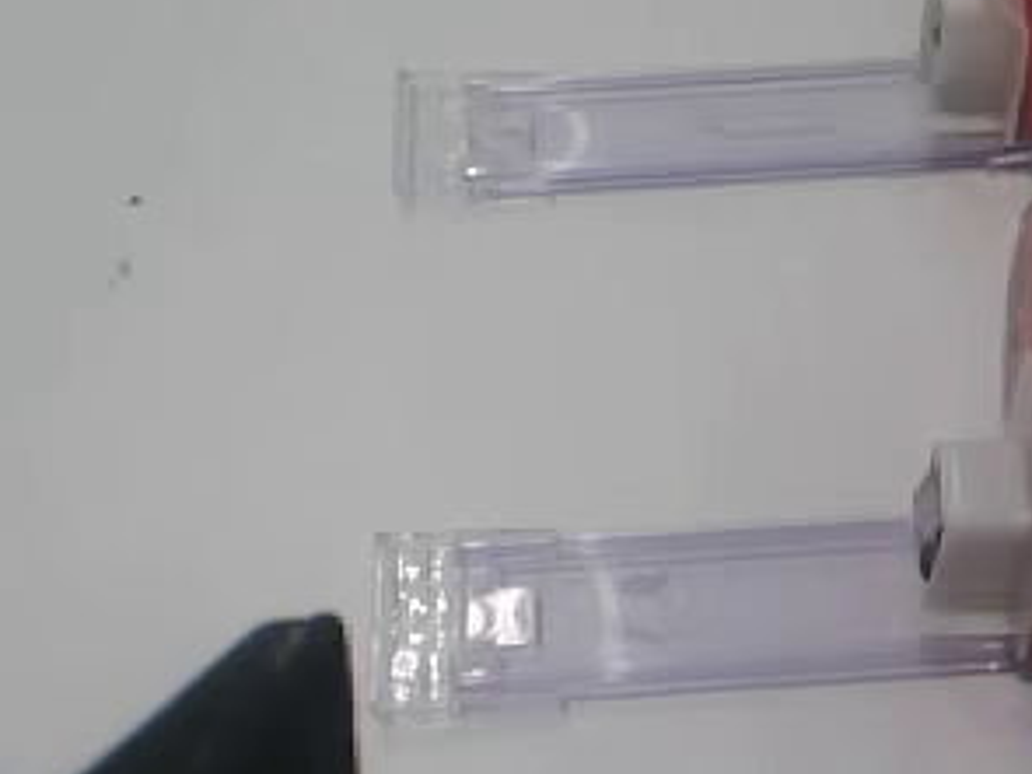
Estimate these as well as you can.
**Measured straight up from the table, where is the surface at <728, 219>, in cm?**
About 0.0 centimeters

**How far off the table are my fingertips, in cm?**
About 19.9 centimeters

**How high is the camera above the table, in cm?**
About 31.4 centimeters

